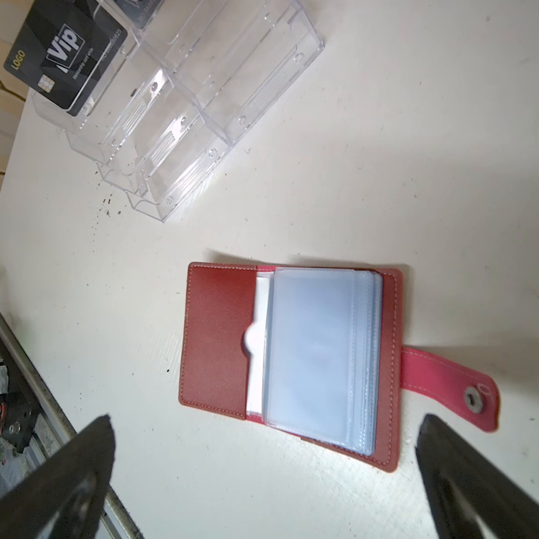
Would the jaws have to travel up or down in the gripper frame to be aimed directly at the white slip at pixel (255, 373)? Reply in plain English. It's down in the gripper's frame.
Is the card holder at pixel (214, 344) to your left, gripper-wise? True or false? true
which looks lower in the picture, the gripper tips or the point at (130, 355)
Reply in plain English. The gripper tips are lower in the picture.
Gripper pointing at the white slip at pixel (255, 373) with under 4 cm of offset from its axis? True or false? false
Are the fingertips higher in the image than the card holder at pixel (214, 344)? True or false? False.
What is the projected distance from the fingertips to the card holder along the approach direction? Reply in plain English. I'd say 11.1 cm.
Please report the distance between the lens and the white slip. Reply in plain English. Looks like 20.5 cm.
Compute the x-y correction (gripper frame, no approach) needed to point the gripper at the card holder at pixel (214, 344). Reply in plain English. Move 3.5 cm left and 6.0 cm down.
